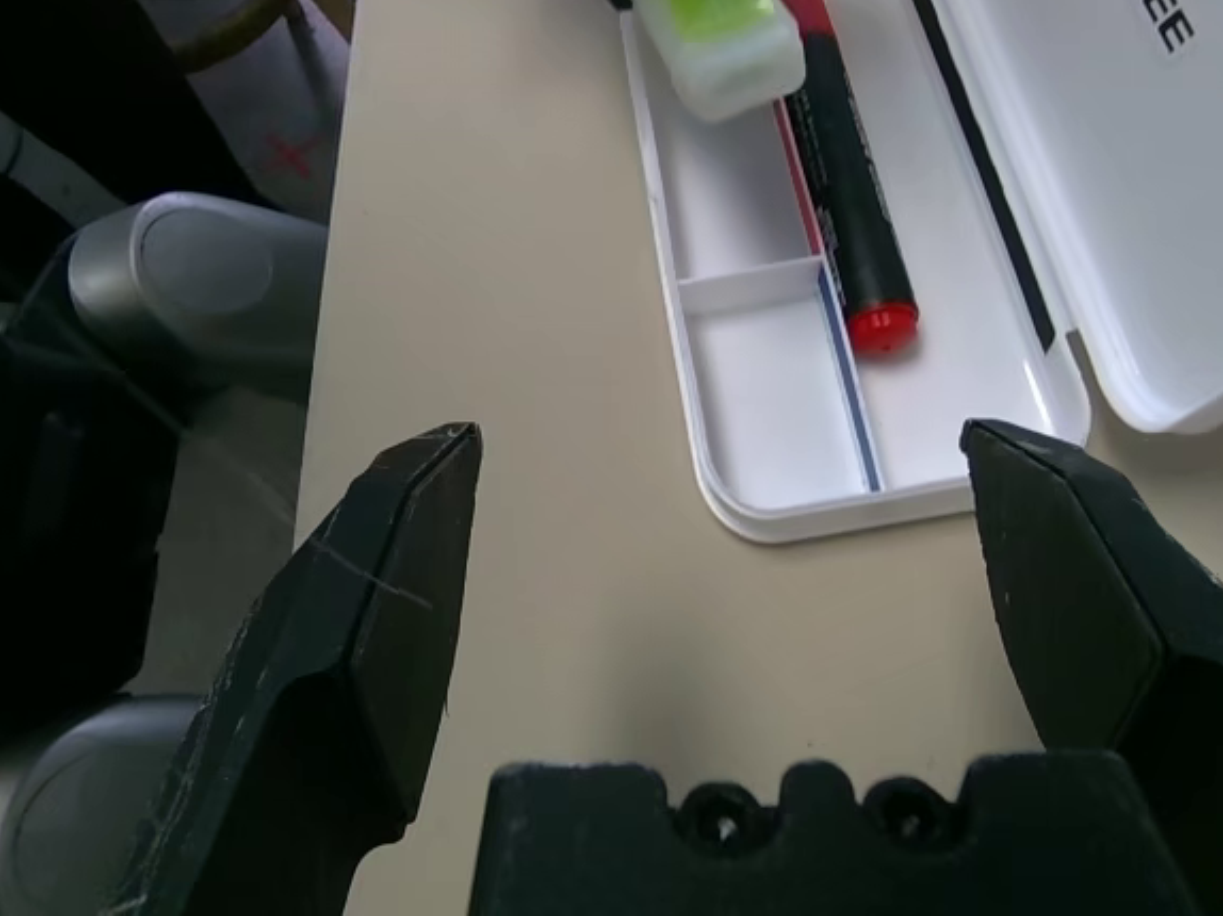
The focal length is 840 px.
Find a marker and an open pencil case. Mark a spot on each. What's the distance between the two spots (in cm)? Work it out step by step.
Marker: at (846, 192), depth ≈ 20.9 cm
Open pencil case: at (772, 395), depth ≈ 20.3 cm
Offset across the image ≈ 5.4 cm
Depth offset = 20.9 - 20.3 = 0.6 cm
Total distance = sqrt(offset across the image^2 + depth offset^2) = sqrt(5.4^2 + 0.6^2) = 5.4 cm
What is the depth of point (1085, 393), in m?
0.185
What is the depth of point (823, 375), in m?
0.203
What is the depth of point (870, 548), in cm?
18.8
